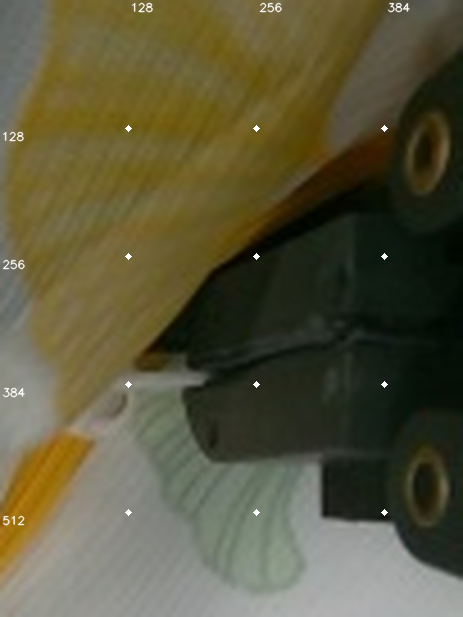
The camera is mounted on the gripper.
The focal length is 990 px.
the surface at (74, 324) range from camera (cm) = 9.2
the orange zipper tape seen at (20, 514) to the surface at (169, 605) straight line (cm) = 3.2
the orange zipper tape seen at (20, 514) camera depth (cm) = 10.2
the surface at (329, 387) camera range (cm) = 7.7
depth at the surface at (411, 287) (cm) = 7.6
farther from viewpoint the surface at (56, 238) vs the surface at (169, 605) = surface at (169, 605)
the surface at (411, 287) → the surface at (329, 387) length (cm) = 1.0
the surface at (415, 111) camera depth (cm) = 7.5
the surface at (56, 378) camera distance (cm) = 9.3
